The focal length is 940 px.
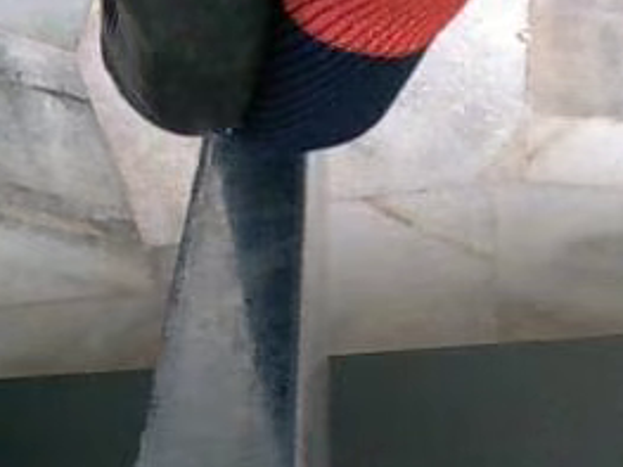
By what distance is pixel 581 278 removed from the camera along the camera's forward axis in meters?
0.96

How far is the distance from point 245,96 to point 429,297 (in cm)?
90.9

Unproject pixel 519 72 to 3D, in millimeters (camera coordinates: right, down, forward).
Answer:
(175, -137, 810)

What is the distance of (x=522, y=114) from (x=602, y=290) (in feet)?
0.77

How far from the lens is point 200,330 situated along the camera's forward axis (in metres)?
0.09

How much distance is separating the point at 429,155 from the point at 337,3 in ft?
2.65

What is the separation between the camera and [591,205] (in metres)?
0.90

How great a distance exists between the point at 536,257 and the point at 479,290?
0.07 meters

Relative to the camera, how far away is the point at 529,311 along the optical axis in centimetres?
99.5

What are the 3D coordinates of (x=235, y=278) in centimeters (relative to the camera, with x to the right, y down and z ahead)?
(-0.8, 0.4, 9.3)

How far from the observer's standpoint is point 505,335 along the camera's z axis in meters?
1.02

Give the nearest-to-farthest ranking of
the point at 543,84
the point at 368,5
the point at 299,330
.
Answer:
the point at 368,5
the point at 299,330
the point at 543,84

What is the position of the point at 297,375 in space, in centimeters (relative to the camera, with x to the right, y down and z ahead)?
(-0.2, 1.3, 8.8)

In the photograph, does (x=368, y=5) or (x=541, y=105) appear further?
(x=541, y=105)

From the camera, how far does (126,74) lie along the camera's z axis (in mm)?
92

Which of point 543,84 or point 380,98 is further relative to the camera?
point 543,84

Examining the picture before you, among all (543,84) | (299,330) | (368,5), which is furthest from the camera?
(543,84)

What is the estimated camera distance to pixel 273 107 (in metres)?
0.09

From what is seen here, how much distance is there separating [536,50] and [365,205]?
21.4 centimetres

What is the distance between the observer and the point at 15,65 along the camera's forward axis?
808mm

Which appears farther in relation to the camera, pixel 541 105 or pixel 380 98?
pixel 541 105

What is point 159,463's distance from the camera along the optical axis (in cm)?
8.7
